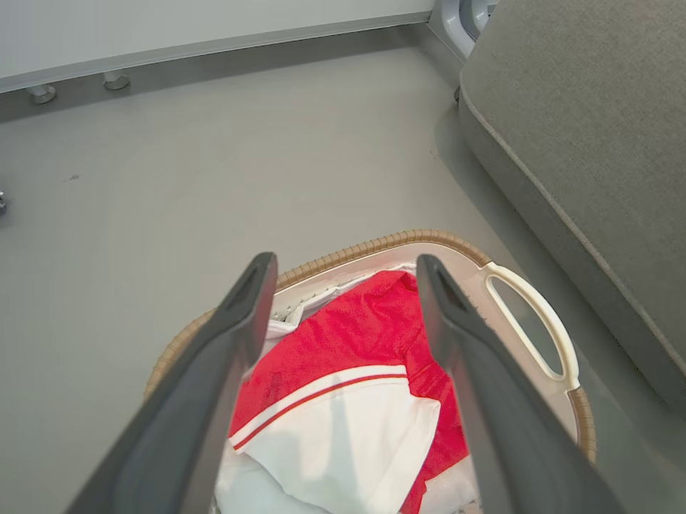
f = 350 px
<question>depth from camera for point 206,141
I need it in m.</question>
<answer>About 0.553 m.</answer>
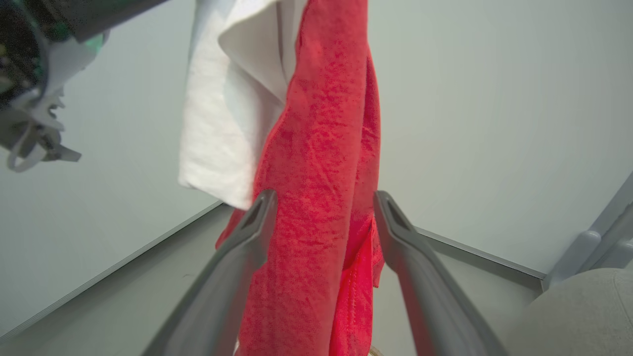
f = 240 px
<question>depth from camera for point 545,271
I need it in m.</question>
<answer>About 0.614 m.</answer>
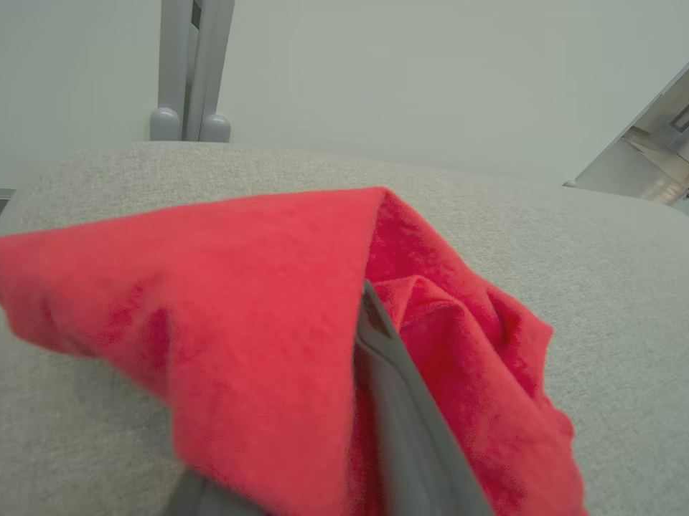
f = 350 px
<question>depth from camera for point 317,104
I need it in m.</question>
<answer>About 0.593 m.</answer>
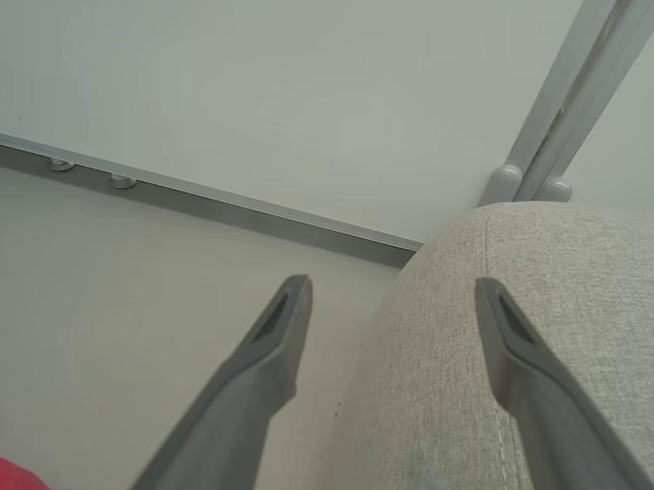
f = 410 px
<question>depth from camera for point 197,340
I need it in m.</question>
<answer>About 0.553 m.</answer>
